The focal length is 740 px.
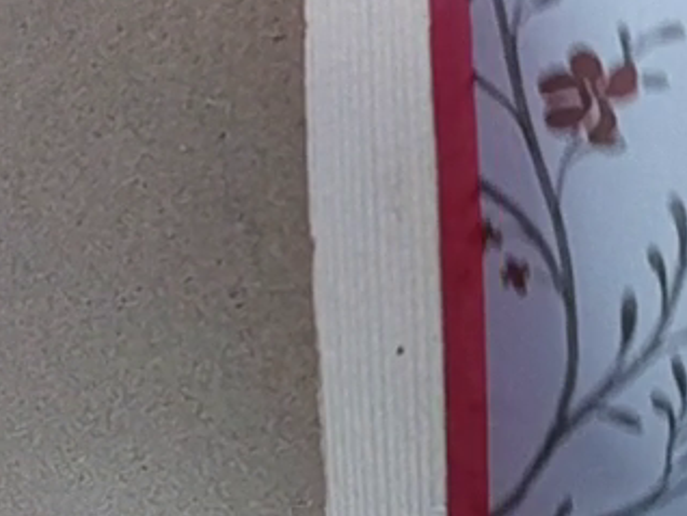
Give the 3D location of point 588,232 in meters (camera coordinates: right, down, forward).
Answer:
(0.031, -0.003, 0.091)

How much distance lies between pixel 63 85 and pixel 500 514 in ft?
0.328

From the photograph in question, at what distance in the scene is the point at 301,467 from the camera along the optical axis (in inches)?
4.11

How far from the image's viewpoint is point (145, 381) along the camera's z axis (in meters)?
0.115

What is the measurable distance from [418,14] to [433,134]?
1.5cm

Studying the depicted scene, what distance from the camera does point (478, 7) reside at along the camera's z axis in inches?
3.81

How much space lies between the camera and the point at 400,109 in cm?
8.8

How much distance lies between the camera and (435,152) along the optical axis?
0.086 meters

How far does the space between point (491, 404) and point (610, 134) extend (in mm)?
39

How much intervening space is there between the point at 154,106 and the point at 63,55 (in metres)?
0.024

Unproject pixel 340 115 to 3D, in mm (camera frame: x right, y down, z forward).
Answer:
(0, -18, 91)

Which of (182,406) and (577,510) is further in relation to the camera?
(182,406)

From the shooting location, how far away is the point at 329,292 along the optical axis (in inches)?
3.58

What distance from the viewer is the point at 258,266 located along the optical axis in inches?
4.21

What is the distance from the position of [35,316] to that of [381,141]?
0.240 ft

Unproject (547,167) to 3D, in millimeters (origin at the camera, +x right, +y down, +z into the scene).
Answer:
(27, -12, 93)

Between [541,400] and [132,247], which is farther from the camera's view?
[132,247]

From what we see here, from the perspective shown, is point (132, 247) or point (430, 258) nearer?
point (430, 258)

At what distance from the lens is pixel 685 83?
0.281 feet

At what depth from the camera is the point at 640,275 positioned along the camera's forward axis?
0.089m
